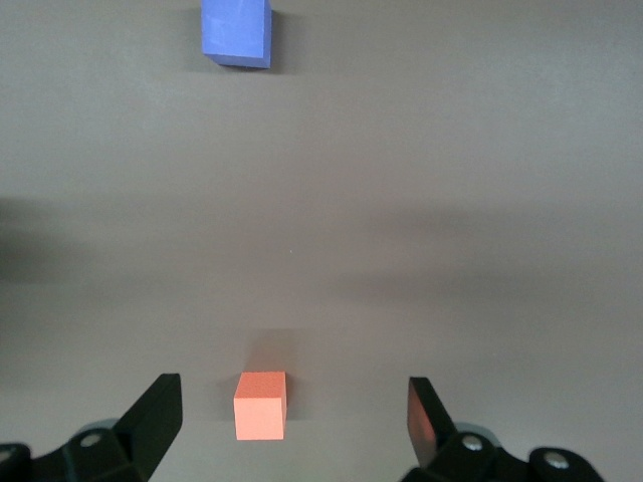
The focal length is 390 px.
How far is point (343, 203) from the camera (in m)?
0.482
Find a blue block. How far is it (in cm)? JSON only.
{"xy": [235, 25], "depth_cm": 37.0}
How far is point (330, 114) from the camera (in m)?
0.454
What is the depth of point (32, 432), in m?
0.557
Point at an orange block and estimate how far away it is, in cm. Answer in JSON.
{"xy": [259, 397], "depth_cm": 49.3}
